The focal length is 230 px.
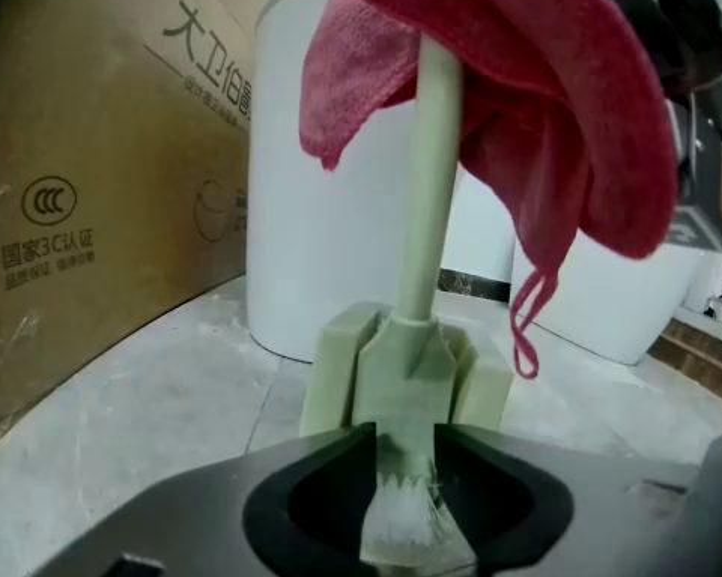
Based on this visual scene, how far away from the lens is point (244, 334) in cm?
30.6

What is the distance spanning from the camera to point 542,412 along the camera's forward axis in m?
0.191

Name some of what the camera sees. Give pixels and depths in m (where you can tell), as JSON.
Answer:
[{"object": "brown cardboard box", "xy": [59, 217]}, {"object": "white toilet", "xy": [313, 188], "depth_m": 0.201}, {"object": "pale green handle", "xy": [430, 158]}, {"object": "red cloth", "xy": [546, 81]}]

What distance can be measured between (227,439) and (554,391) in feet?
1.286

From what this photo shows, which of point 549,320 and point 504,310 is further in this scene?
point 504,310

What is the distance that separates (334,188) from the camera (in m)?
0.198

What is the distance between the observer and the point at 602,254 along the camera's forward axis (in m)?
0.391

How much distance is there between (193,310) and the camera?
35.2 cm

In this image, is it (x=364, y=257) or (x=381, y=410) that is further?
(x=364, y=257)

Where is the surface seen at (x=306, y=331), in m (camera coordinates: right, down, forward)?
(-0.060, 0.046, 0.244)

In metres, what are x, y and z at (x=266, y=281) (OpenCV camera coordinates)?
(-0.104, -0.009, 0.249)

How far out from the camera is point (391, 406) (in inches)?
4.04

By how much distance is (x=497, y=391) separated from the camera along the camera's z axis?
0.321 feet

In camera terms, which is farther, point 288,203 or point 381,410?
point 288,203

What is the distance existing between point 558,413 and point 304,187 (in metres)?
0.378

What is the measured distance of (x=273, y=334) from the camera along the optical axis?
0.859 ft

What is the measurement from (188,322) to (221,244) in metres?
0.229

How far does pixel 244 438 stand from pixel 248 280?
0.189 metres
